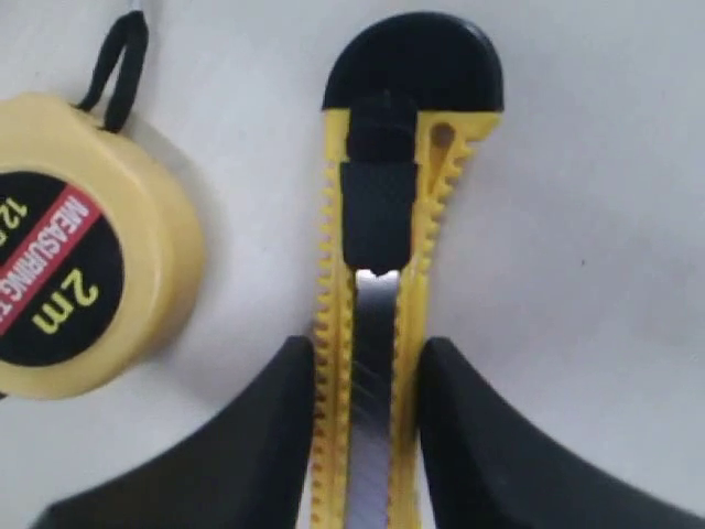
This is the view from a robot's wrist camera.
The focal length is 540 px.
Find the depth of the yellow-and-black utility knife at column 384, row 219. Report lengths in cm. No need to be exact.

about 11 centimeters

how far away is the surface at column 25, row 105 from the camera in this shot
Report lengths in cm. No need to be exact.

about 11 centimeters

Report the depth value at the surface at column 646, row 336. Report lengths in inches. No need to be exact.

about 5 inches

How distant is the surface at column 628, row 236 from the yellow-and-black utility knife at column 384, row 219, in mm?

about 56 millimeters

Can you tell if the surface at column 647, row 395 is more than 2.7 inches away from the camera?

yes

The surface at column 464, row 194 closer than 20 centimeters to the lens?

yes

